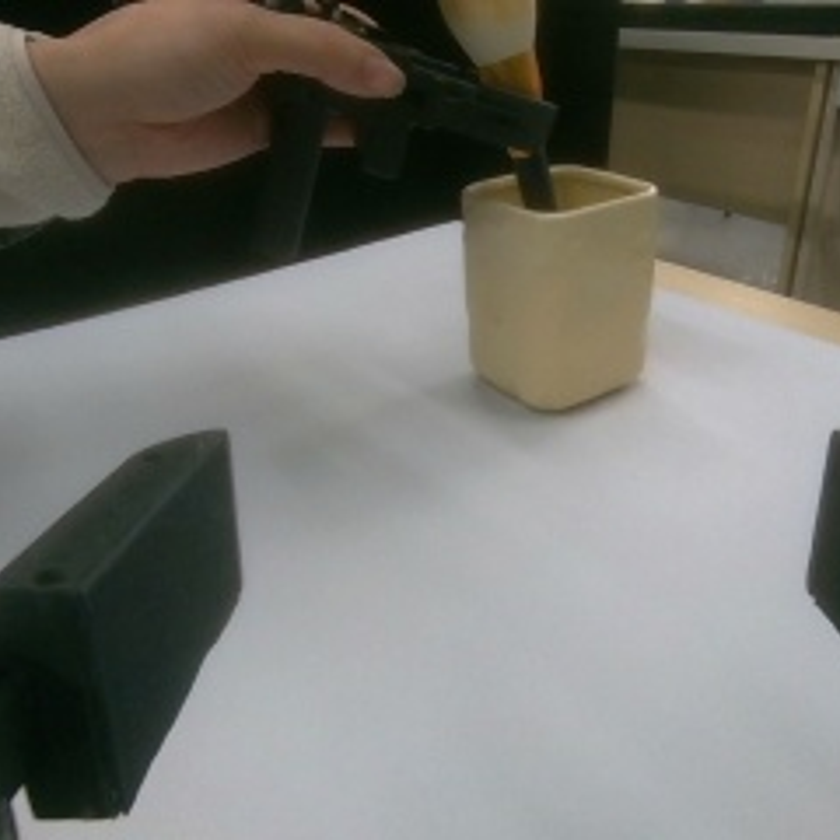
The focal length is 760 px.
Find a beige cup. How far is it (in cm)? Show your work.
Location: (561, 267)
Endpoints: (467, 287), (649, 287)
Apparent size = 649 − 467 = 182 px
Real size ≈ 9.5 cm
Distance from the camera = focal length × real size / apparent size = 760 × 9.5 / 182 = 39.7 cm
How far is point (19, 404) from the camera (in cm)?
44.4
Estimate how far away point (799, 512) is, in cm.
32.9
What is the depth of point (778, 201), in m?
1.773
